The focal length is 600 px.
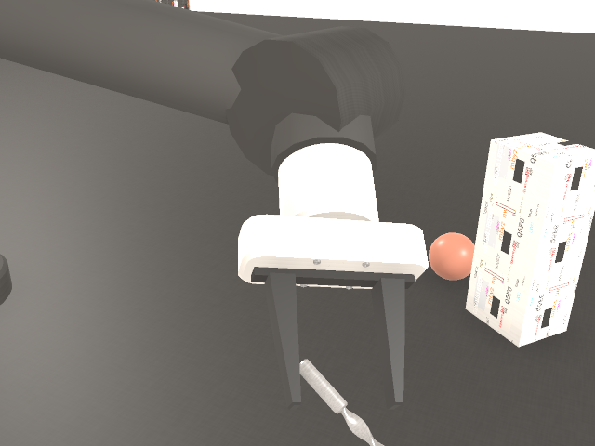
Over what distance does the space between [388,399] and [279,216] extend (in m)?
0.137

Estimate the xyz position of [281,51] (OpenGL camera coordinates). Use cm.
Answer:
(-1.2, 12.3, -43.2)

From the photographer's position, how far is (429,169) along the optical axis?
1.081 metres

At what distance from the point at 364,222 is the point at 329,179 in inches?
1.50

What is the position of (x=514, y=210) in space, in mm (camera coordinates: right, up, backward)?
(203, 12, -563)

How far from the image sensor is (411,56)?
2318 mm

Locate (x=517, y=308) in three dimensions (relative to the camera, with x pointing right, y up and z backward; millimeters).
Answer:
(212, -83, -582)

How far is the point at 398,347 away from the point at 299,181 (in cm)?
13.0

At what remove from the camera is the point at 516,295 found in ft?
1.903

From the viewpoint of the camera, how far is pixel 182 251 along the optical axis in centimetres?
76.9

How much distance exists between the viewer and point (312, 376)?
37.4cm

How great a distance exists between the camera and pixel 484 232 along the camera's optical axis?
1.983 feet

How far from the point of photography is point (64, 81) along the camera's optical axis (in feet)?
5.841

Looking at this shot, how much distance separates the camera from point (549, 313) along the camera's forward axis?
0.592 metres

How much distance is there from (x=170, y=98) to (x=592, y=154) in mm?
370

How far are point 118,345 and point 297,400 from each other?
0.282 meters

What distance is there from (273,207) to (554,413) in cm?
50.8

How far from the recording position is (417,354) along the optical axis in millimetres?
577
